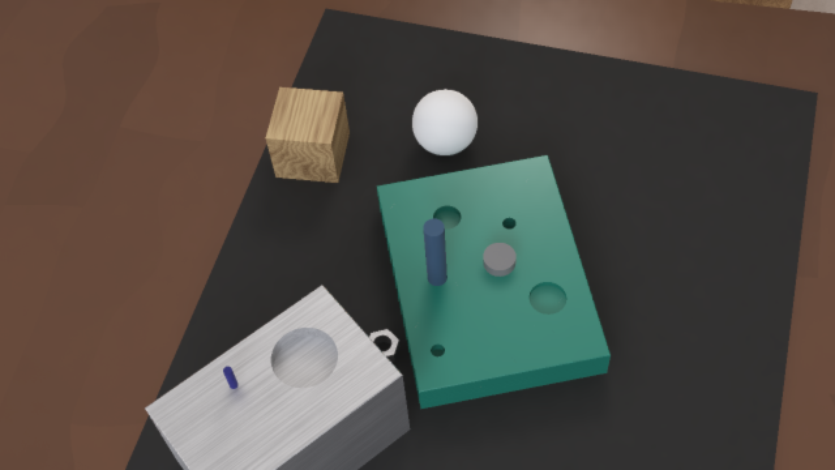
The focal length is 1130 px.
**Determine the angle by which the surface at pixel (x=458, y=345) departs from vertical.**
90°

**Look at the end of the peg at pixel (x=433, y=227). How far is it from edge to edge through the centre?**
1.1 centimeters

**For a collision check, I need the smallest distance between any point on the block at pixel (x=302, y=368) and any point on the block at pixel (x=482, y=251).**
1.2 centimeters

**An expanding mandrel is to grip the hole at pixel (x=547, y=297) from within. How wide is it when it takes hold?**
2.0 centimeters

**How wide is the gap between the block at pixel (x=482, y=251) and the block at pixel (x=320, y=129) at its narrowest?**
3.1 centimeters

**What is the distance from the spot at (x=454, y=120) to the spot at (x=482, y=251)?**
8.5 centimeters

